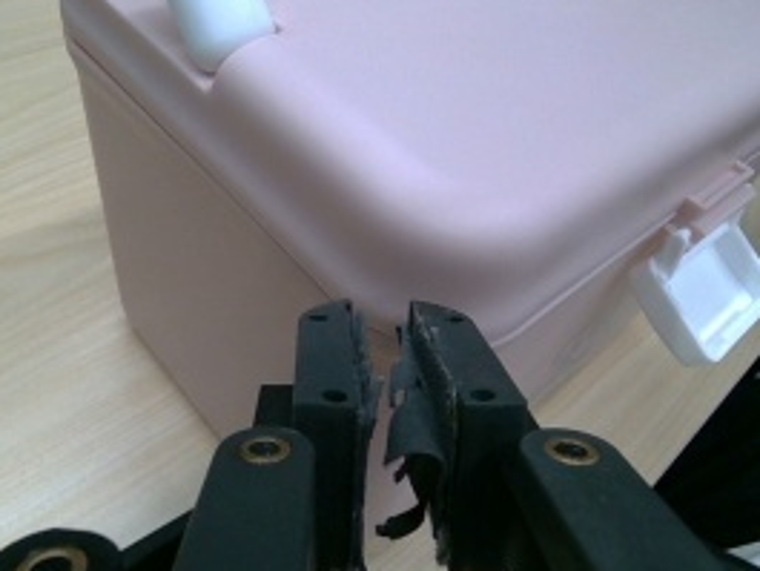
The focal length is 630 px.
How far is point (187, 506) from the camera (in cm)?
22.1
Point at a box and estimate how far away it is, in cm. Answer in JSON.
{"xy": [486, 147], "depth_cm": 12.3}
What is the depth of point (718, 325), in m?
0.170
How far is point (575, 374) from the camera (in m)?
0.276
